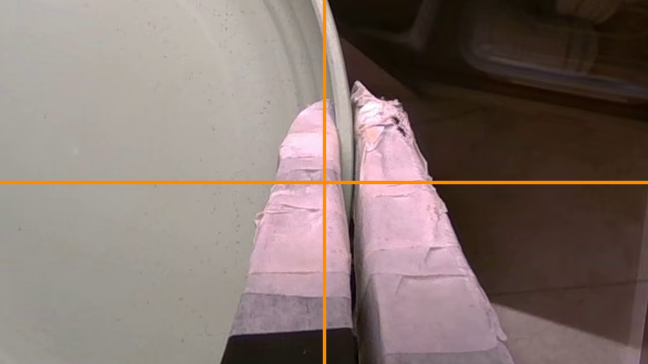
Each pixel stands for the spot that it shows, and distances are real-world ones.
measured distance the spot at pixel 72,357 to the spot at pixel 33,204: 54 mm.
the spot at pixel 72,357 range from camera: 187 mm.
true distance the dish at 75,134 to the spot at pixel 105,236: 36 mm.
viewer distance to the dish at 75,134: 181 mm.
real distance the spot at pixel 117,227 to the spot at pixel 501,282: 879 mm.
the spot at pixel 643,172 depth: 891 mm.
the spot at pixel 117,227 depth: 180 mm.
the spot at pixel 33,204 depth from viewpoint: 188 mm.
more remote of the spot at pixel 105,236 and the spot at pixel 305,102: The spot at pixel 105,236.
